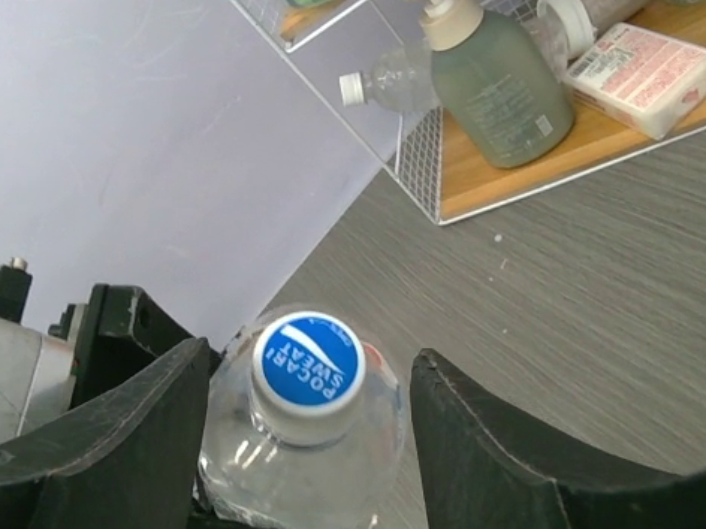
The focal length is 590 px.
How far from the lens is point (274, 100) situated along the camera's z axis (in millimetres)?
686

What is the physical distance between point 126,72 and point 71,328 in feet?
1.555

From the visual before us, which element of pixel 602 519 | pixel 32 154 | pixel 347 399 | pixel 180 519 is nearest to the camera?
pixel 602 519

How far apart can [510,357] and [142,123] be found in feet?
1.480

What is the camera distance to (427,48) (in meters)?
0.530

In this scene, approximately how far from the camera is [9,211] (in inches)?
23.86

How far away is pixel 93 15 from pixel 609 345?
0.551 metres

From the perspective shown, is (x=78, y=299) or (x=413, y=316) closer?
(x=413, y=316)

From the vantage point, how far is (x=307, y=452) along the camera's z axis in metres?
0.160

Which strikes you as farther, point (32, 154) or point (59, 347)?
point (32, 154)

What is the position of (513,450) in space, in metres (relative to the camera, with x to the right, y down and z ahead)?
(0.022, 0.026, 0.082)

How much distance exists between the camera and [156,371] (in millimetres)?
117

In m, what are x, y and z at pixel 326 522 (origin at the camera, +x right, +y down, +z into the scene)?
(-0.008, 0.076, 0.170)

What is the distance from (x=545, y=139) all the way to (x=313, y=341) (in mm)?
435

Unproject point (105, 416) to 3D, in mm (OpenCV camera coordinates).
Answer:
(-40, 25, 91)

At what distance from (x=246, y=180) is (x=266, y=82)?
116 mm

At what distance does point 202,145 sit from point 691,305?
0.509 m

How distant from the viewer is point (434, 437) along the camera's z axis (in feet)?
0.384

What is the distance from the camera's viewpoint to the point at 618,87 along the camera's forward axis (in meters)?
0.492

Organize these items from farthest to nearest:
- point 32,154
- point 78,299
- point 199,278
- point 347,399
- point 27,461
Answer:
point 199,278
point 78,299
point 32,154
point 347,399
point 27,461

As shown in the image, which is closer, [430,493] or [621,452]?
[430,493]

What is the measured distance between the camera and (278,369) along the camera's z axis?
0.476 feet

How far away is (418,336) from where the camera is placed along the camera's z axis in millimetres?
540
